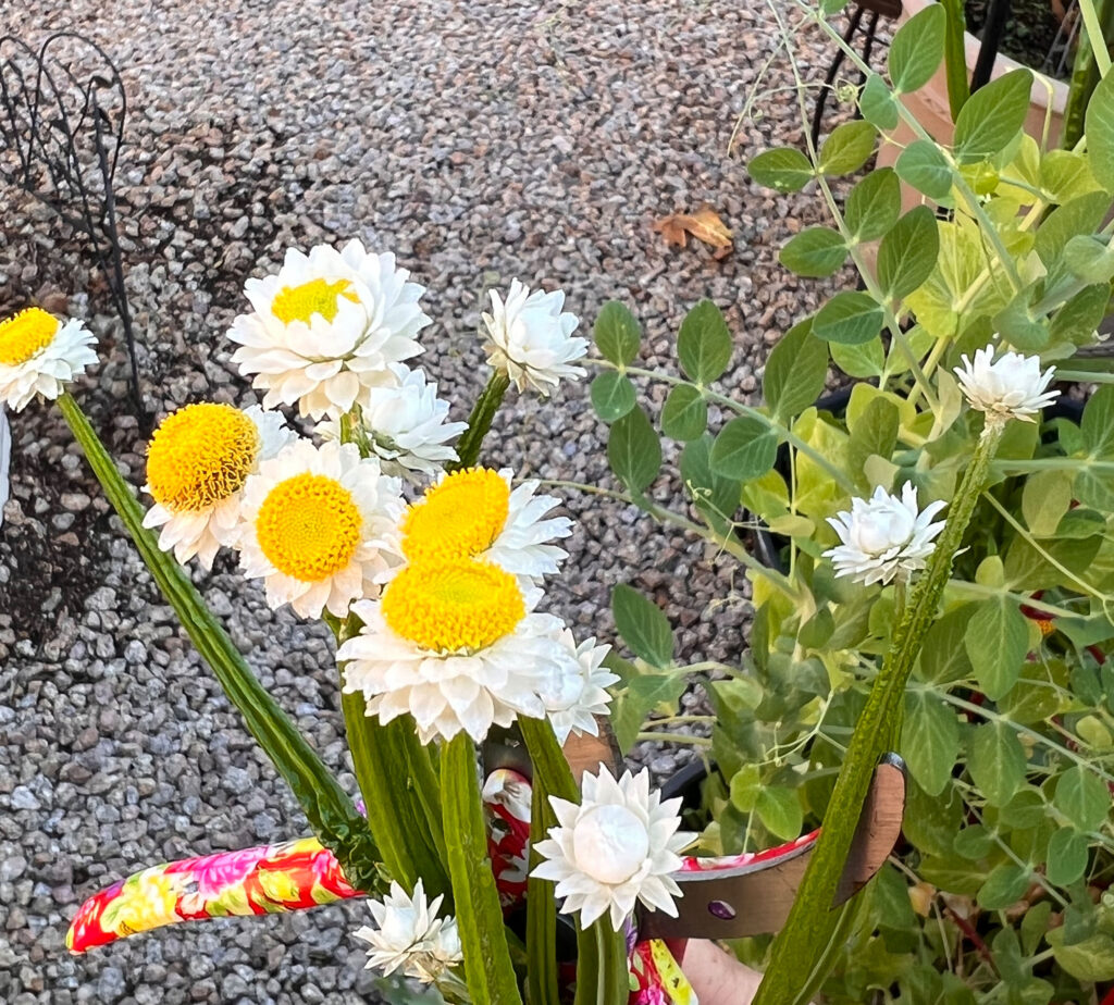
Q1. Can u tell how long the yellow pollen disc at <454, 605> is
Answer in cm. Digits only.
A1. 1.9

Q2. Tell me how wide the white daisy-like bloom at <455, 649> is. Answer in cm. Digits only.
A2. 3.1

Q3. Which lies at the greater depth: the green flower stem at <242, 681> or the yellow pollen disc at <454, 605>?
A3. green flower stem

